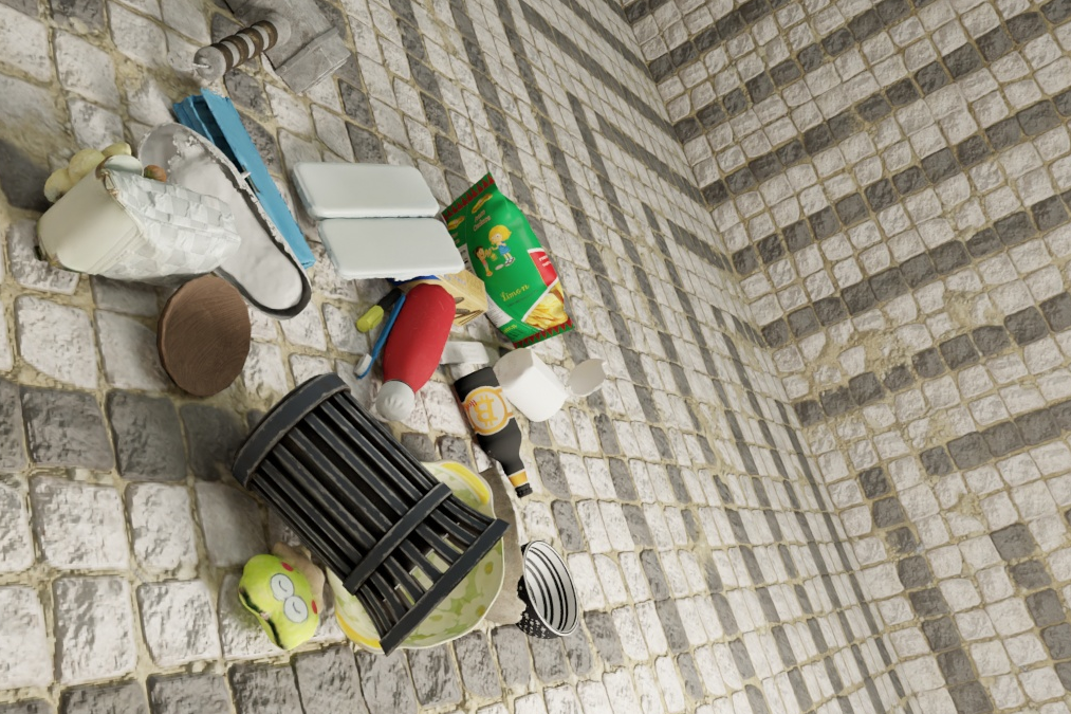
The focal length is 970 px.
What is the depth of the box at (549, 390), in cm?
143.6
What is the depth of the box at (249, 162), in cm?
113.1
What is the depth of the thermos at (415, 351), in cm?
122.9
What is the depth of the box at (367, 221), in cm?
127.0
